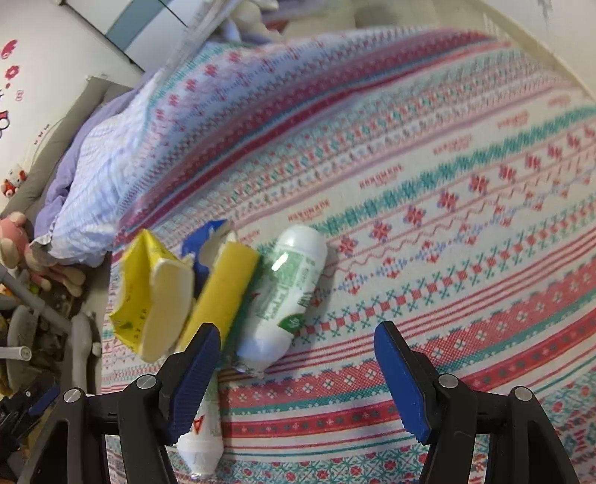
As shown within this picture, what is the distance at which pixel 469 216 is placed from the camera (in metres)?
0.160

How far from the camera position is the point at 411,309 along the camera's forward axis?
0.510 ft

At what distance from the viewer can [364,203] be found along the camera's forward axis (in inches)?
8.36

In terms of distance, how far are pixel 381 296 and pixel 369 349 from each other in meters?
0.039

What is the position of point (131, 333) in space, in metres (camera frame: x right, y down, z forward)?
(-0.154, 0.079, 0.184)

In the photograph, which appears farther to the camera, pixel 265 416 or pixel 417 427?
pixel 265 416

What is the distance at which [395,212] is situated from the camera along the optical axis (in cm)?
19.4

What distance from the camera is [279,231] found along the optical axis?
0.243 m

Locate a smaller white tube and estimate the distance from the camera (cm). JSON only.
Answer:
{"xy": [203, 439], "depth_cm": 14.3}

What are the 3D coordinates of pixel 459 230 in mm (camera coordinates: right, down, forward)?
(119, -13, 161)

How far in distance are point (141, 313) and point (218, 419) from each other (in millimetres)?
115

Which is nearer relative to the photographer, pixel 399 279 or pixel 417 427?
pixel 417 427

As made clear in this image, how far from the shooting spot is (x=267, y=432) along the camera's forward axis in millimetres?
157

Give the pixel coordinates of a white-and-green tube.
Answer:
(287, 287)

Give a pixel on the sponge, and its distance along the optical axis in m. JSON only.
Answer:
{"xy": [224, 290], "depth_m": 0.162}

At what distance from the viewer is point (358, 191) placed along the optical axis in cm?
22.1

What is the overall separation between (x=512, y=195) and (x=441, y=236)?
0.249 ft

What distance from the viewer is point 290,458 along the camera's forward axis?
13.9 cm

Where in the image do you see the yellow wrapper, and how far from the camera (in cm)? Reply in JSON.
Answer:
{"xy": [149, 294], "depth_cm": 19.4}

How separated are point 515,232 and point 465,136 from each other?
10.8 cm
